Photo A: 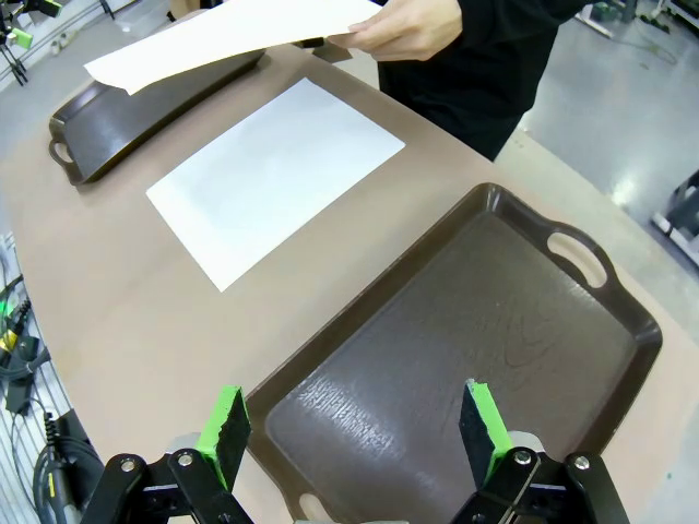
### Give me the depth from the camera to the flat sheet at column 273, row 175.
49.4 cm

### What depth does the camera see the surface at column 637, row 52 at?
204.3 cm

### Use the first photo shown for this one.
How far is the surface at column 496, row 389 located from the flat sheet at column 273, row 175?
36.8 cm

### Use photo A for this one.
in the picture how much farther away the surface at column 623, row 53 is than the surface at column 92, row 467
156.6 cm

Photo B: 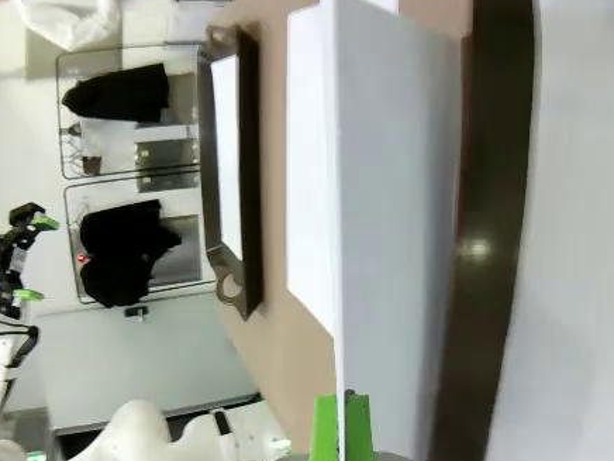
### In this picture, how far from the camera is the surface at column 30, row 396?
439.5 cm

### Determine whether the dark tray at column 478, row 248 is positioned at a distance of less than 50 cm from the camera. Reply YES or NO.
YES

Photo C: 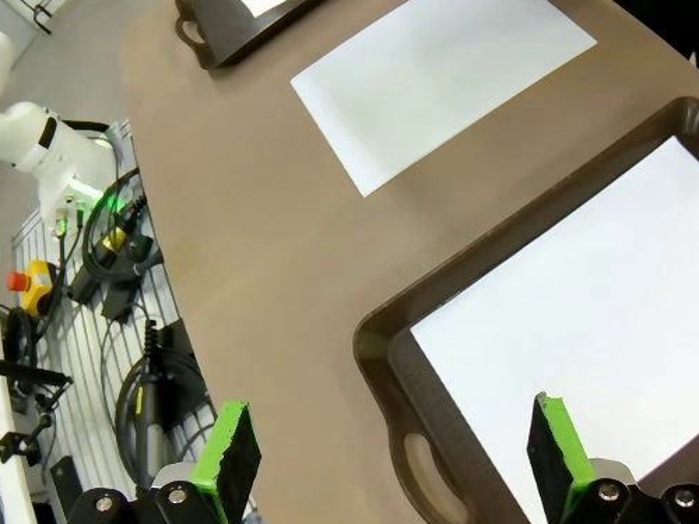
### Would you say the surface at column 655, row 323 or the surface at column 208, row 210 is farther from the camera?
The surface at column 208, row 210

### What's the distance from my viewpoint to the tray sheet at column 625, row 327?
35.6 cm

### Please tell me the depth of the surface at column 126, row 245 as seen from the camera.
80.2 cm

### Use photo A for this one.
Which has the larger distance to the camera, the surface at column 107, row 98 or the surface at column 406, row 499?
The surface at column 107, row 98

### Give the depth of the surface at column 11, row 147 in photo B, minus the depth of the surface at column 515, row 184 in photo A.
330.6 cm

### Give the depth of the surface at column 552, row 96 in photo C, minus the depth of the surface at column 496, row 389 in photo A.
9.4 cm

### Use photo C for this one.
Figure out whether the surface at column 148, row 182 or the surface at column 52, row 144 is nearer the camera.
The surface at column 148, row 182

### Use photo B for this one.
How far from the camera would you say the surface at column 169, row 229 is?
461.6 cm

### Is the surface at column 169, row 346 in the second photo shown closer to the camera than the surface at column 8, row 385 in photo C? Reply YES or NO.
NO

